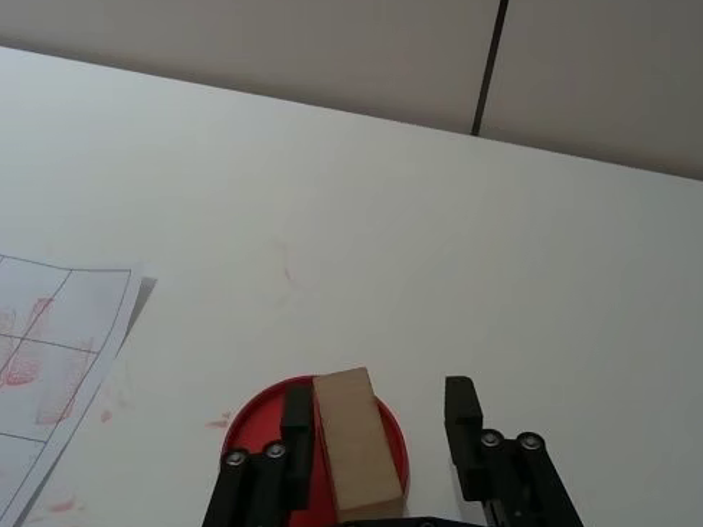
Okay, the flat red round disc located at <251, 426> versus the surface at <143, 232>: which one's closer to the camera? flat red round disc located at <251, 426>
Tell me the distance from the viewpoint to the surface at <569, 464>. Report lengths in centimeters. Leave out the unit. 22.8
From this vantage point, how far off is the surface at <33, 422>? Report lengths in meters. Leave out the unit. 0.227
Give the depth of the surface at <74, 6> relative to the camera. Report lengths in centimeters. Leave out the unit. 38.8
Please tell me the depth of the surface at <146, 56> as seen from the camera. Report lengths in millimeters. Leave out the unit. 399
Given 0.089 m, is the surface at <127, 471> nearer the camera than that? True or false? False
